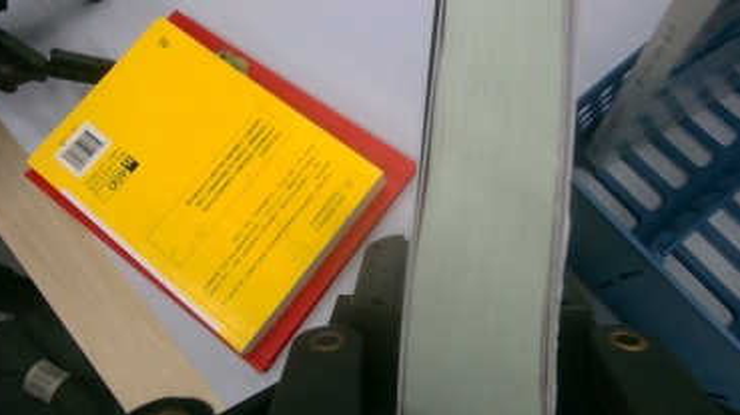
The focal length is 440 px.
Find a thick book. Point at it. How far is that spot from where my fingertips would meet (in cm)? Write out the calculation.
Where the fingertips would meet: pixel (444, 266), depth: about 11.2 cm
Thick book: pixel (197, 163), depth: about 30.0 cm
Forward = object depth - fingertip depth = 30.0 - 11.2 = 18.8 cm
Right of the fingertips: about -15.6 cm
Down from the fingertips: about -6.0 cm
Total distance = sqrt(forward^2 + right^2 + down^2) = sqrt(18.8^2 + (-15.6)^2 + (-6.0)^2) = 25.2 cm
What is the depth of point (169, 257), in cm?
28.6
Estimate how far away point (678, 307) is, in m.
0.205
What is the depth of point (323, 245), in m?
0.278
